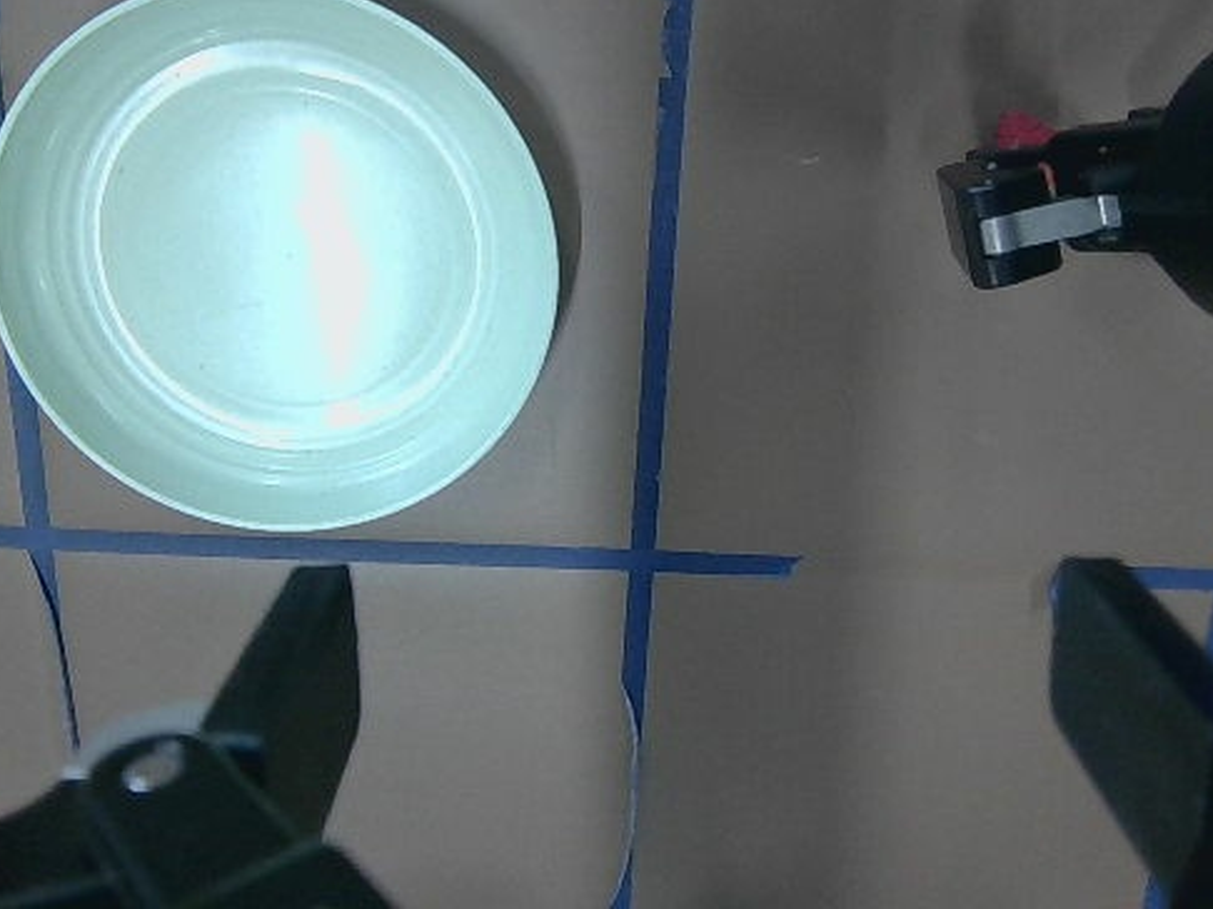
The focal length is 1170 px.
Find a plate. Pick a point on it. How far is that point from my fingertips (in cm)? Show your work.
Where the fingertips would meet: at (702, 589), depth ~ 15.9 cm
Plate: at (268, 228), depth ~ 41.9 cm
Forward = object depth - fingertip depth = 41.9 - 15.9 = 26.0 cm
Right of the fingertips ~ -13.7 cm
Down from the fingertips ~ -6.7 cm
Distance = sqrt(forward**2 + right**2 + down**2) = sqrt(26.0**2 + (-13.7)**2 + (-6.7)**2) = 30.1 cm
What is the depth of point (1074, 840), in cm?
51.2
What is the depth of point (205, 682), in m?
0.482
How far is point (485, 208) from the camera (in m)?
0.412
